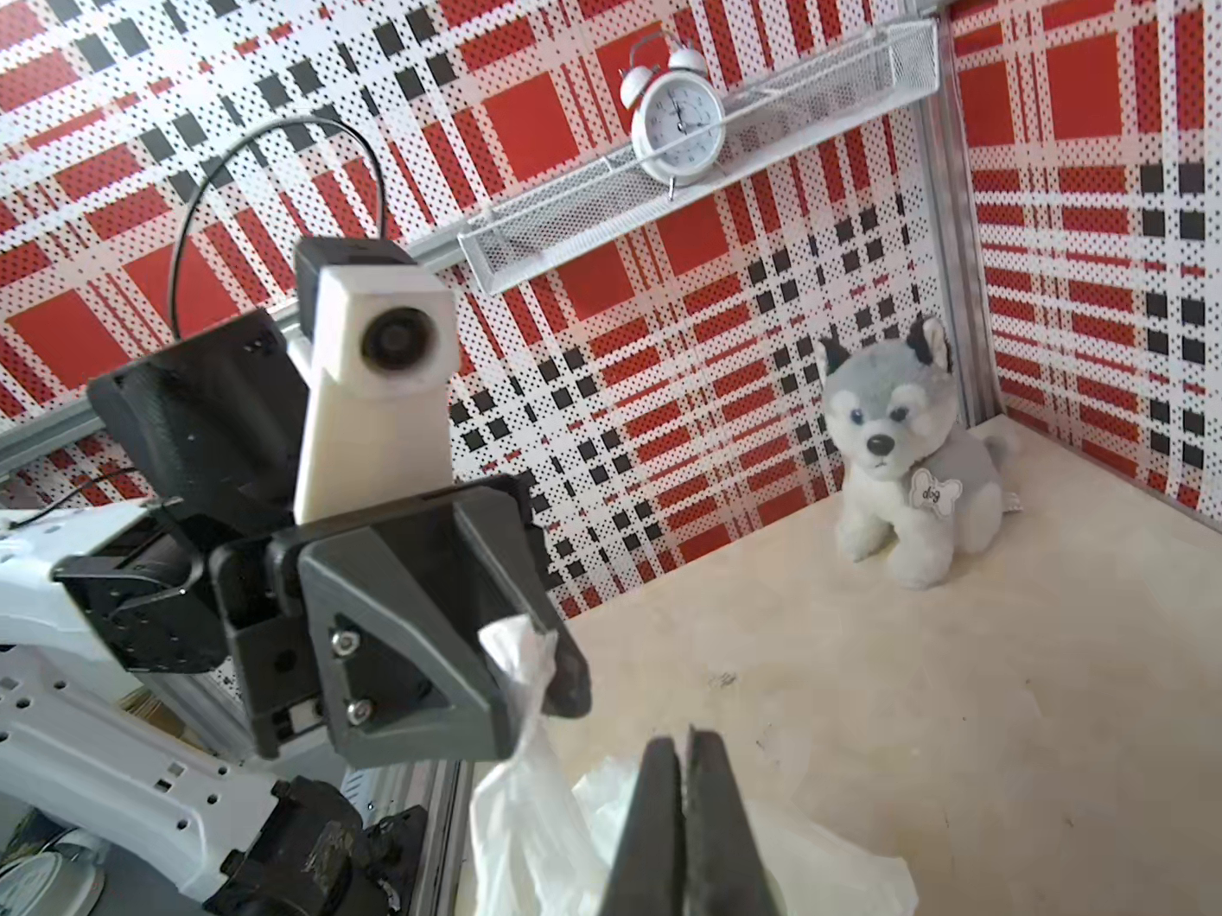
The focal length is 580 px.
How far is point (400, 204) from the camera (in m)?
0.565
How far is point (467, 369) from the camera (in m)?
0.644
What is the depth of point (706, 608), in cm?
65.7
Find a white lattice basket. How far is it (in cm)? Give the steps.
Position in the image: (872, 74)
Endpoints: (467, 261), (936, 44)
Size in pixels = sqrt((936 - 467)^2 + (261 - 44)^2) = 517 px
Actual size ≈ 45.2 cm
Depth = focal length * actual size / size in pixels = 580 * 45.2 / 517 = 50.7 cm
